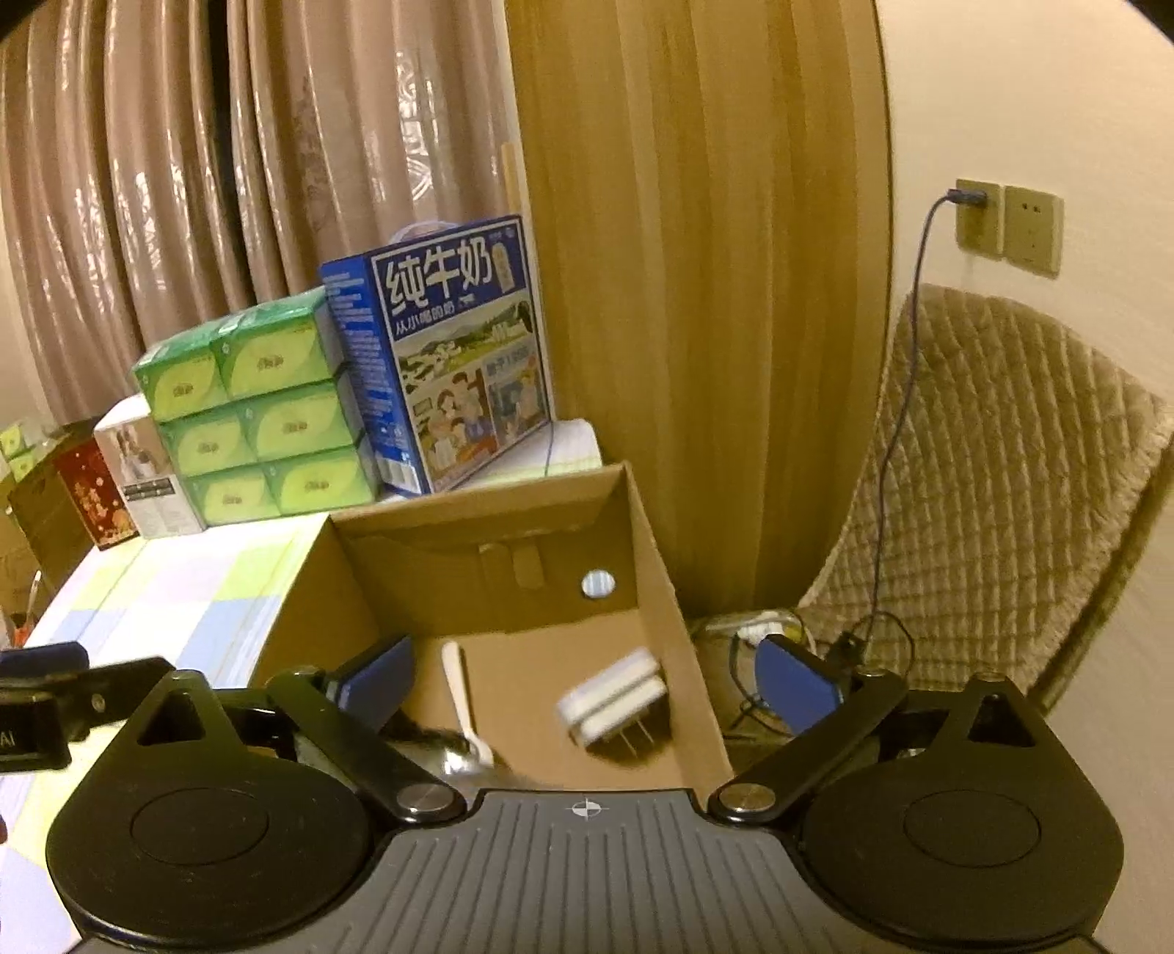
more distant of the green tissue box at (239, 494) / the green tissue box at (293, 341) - The green tissue box at (239, 494)
